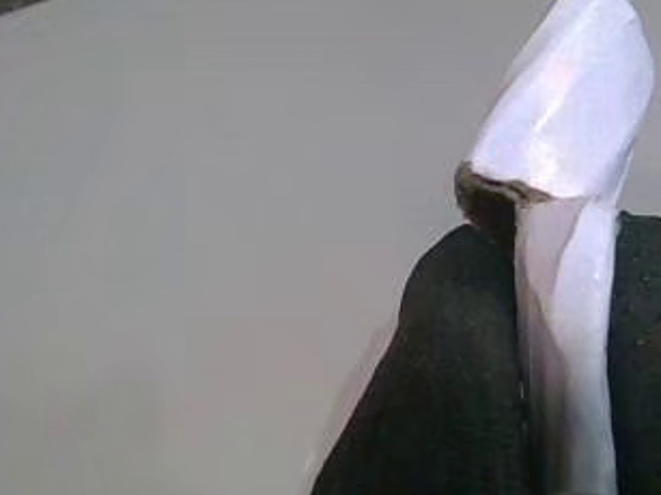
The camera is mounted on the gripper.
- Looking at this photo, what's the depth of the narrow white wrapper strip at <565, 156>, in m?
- 0.076 m
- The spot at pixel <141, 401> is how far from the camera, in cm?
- 22.6 cm
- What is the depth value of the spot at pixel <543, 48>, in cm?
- 8.5 cm
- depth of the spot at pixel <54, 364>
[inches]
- 9.6 in
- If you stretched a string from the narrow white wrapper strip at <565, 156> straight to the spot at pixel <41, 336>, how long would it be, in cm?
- 20.6 cm
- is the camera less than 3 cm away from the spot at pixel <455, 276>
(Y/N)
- N
